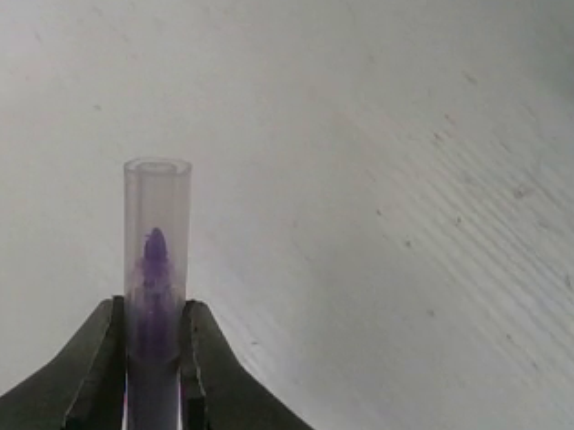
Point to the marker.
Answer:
(153, 230)

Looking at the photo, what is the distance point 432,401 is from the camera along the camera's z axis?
0.24 meters

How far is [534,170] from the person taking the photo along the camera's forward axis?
240 mm

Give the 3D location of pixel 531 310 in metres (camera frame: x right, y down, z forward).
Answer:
(0.076, 0.030, 0.237)

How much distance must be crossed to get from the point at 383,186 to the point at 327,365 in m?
0.06

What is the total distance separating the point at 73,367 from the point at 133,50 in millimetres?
187

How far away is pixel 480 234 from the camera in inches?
9.50

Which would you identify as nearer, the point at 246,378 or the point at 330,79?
the point at 246,378

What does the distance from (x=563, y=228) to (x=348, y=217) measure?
0.07 meters

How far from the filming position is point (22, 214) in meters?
0.27

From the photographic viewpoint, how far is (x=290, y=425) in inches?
3.31

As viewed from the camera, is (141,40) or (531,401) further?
(141,40)

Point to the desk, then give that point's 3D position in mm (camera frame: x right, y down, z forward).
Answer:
(423, 30), at (45, -62, 249)

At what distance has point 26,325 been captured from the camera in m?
0.26

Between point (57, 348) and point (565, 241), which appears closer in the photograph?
point (565, 241)

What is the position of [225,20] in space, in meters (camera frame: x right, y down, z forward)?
(-0.023, -0.070, 0.260)

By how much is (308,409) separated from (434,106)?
11.0 cm

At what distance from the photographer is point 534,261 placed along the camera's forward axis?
0.24 metres

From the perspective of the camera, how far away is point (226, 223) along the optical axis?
25.4 cm
